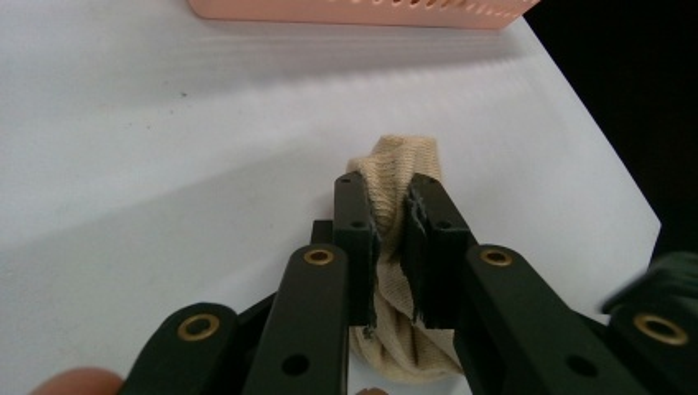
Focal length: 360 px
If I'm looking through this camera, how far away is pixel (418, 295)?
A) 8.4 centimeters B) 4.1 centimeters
A
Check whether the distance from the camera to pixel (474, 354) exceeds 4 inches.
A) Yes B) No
B
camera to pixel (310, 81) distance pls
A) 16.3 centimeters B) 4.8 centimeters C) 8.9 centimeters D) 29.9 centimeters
A
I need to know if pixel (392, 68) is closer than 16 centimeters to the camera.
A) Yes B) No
B
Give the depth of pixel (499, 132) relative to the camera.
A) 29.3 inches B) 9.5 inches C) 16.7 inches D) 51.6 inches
B
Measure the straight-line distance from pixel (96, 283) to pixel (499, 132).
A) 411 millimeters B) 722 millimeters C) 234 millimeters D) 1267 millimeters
C
